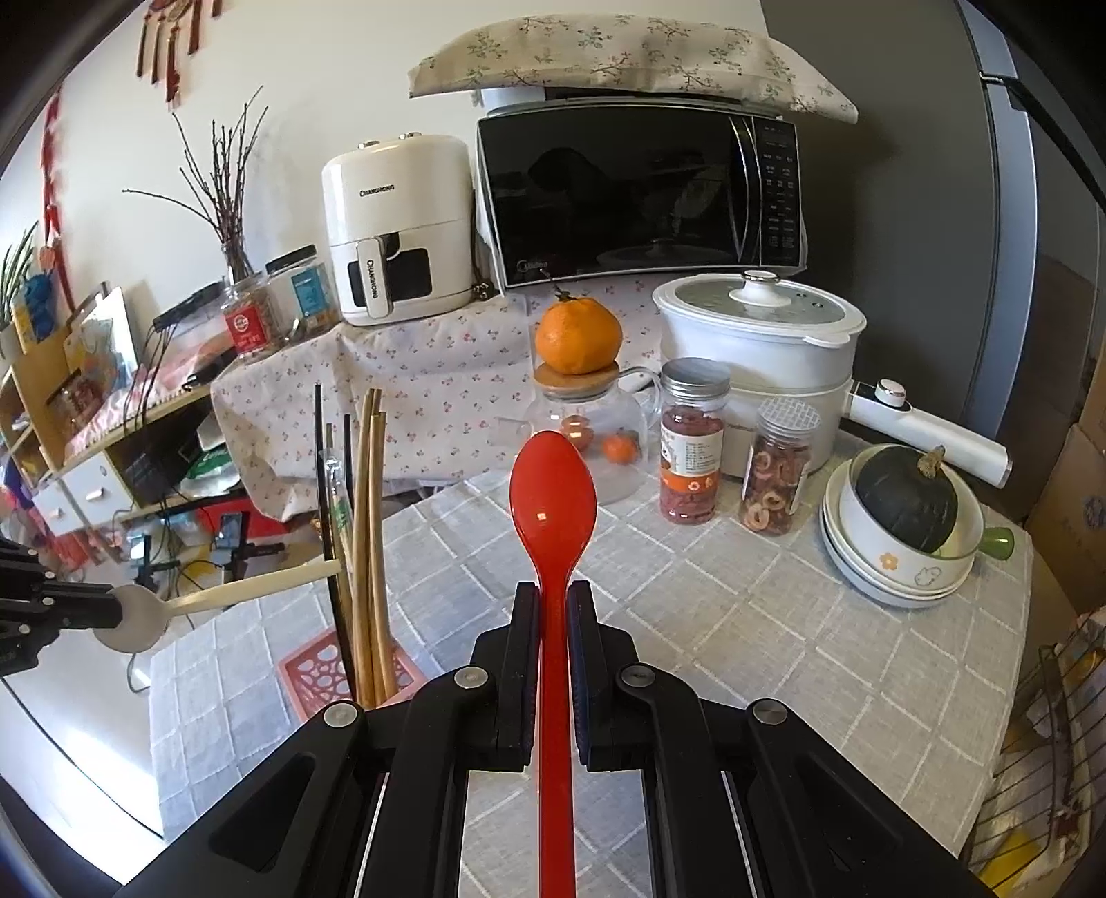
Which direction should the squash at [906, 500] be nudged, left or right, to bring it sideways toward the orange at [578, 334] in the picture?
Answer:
Left.
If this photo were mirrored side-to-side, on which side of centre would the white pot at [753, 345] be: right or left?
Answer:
Left.
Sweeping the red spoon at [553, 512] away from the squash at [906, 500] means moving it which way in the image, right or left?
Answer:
Left.
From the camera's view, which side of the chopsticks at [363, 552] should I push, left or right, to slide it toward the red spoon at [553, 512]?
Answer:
Left.
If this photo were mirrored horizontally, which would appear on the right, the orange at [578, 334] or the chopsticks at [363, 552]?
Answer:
The chopsticks.
